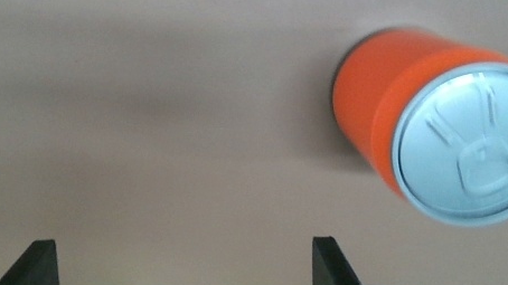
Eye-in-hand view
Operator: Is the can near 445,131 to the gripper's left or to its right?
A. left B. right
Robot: B. right
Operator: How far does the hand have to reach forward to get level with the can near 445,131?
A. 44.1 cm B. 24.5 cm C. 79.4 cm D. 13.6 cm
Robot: B. 24.5 cm
